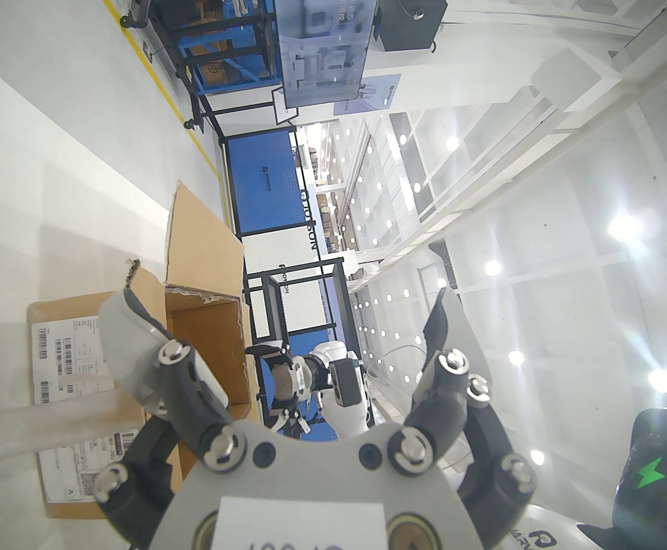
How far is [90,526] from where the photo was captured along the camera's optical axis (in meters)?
0.239

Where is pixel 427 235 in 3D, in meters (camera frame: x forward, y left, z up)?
(4.935, -2.173, 0.889)

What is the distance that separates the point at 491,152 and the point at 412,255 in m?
2.330

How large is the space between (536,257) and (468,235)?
1.111 m

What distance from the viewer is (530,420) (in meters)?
4.014

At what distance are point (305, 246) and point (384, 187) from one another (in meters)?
2.595

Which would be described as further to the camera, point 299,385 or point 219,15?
point 219,15

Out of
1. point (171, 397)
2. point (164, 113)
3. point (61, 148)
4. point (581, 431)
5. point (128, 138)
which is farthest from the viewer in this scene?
point (581, 431)

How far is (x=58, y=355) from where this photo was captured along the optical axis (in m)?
0.239

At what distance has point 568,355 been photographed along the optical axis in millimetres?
3796

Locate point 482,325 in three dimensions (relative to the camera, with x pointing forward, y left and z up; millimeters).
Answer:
(4247, -2855, -800)

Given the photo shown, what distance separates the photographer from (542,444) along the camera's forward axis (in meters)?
3.946

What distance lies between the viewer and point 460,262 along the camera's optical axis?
4544 millimetres

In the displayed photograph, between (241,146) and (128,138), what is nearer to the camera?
(128,138)

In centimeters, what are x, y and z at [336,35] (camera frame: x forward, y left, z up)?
(197.5, -15.3, 205.1)

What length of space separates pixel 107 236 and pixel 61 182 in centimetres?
9.9

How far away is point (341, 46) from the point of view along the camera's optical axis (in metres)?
2.078

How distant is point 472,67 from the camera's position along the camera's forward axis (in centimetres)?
325.7

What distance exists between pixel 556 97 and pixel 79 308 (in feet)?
18.451

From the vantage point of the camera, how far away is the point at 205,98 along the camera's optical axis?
2.959m

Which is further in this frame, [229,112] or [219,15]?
[229,112]

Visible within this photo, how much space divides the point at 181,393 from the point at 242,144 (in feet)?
14.028

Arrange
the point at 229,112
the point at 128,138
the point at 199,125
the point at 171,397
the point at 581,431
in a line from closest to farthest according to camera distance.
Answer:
the point at 171,397
the point at 128,138
the point at 199,125
the point at 229,112
the point at 581,431
